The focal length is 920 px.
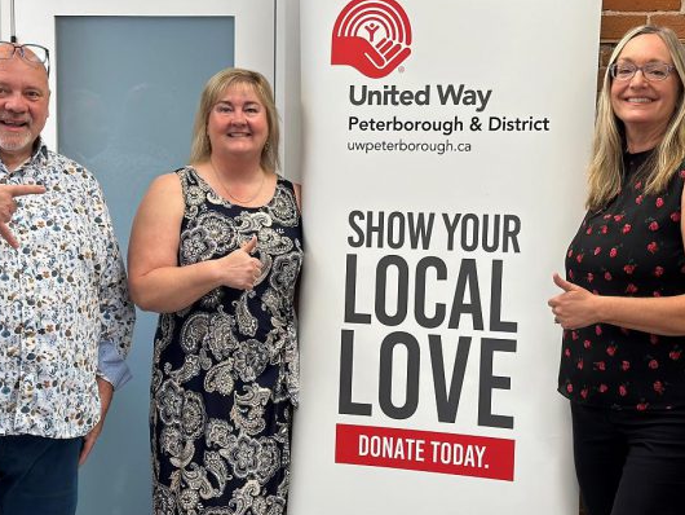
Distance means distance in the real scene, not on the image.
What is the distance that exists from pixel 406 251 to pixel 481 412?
45 centimetres

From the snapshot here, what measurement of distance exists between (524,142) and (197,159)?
836 mm

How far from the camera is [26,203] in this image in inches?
79.7

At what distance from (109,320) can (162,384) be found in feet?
0.69

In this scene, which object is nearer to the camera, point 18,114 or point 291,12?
point 18,114

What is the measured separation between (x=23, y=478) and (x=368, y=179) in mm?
1098

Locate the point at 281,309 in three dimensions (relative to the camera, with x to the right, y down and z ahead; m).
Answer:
(-0.16, 0.13, 2.32)

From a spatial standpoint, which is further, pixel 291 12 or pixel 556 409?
pixel 291 12

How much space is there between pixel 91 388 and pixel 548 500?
1.15 metres

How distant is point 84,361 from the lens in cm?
207

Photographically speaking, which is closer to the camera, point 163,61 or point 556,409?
point 556,409

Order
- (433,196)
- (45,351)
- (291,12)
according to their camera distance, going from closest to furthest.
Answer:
(45,351)
(433,196)
(291,12)

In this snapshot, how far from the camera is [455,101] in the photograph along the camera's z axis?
2308 millimetres

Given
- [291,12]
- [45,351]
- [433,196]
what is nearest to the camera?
[45,351]

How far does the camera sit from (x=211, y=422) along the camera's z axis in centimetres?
226

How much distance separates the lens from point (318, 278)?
7.80 ft

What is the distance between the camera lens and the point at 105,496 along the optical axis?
298 centimetres

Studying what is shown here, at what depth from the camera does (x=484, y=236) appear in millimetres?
2316

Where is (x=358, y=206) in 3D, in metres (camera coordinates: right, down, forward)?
(0.04, -0.13, 2.36)

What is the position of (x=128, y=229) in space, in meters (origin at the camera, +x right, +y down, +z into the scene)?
(-0.69, -0.09, 2.95)

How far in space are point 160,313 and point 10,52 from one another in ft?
2.36

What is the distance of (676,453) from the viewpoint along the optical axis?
196 cm

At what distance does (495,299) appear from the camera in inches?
91.2
